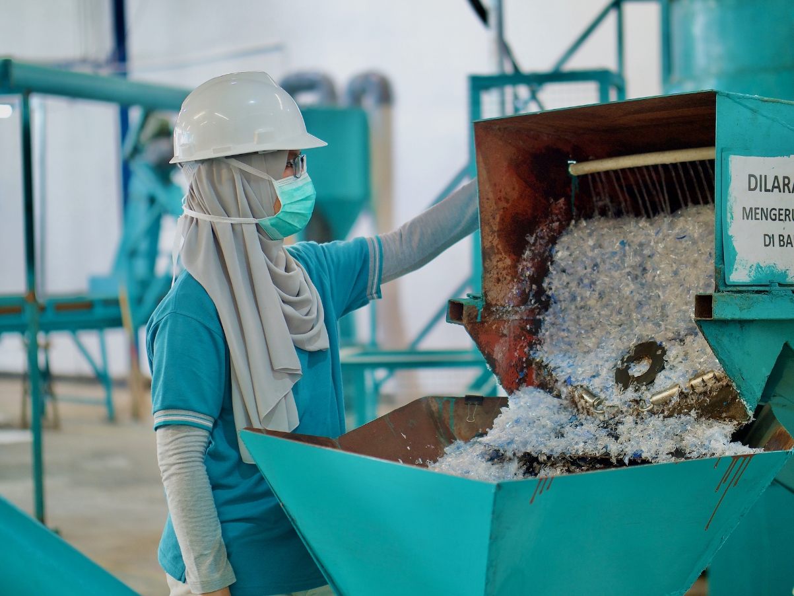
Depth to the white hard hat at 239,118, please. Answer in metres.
That's 2.070 metres.
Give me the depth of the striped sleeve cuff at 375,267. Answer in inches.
Estimated at 93.8 inches.
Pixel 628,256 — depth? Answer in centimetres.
Around 239.5 centimetres.
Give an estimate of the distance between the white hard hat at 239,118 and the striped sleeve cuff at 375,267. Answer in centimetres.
It's about 46.6 centimetres.
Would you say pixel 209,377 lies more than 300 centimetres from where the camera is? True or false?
false
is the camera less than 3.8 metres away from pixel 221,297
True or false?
true
